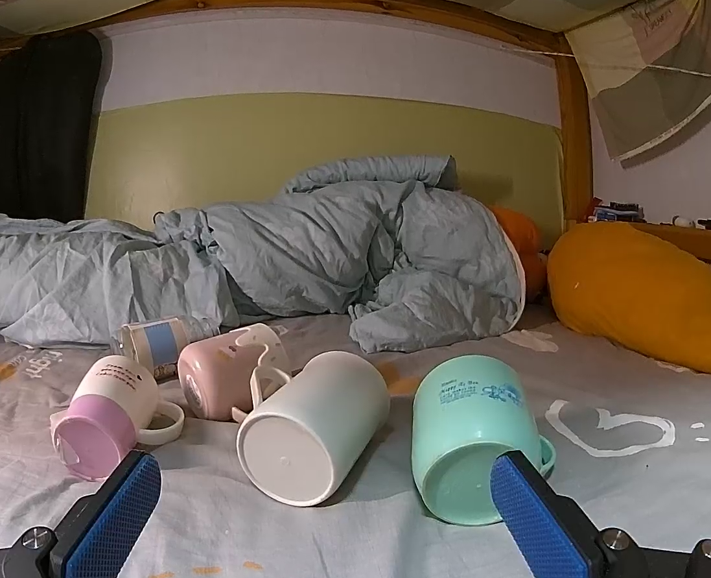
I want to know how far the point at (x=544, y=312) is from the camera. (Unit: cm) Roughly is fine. ~86 centimetres
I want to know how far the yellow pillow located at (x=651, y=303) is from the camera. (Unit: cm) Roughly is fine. ~54 centimetres
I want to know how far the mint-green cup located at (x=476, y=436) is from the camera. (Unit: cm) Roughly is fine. ~20 centimetres
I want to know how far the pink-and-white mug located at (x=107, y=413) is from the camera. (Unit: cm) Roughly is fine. ~25 centimetres
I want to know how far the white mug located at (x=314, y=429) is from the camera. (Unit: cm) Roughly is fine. ~22 centimetres
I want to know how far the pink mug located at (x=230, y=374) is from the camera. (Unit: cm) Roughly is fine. ~34 centimetres
